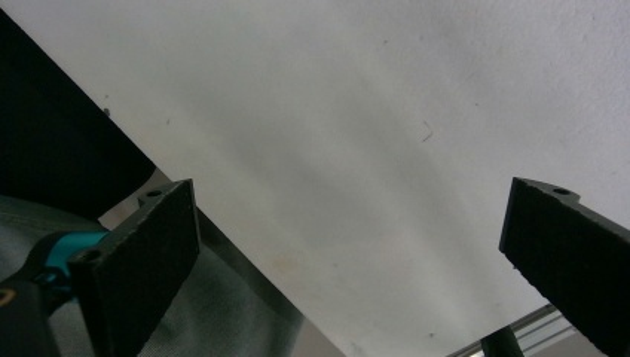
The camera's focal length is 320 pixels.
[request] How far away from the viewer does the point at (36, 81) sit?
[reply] 8.5 in.
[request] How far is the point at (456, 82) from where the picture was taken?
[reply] 4.9 in.
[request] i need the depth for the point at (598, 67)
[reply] 4.8 in.
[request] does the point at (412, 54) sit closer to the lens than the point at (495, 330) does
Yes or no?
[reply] Yes.
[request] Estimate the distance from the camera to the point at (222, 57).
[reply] 4.9 in.
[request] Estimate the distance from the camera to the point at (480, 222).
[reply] 5.5 in.
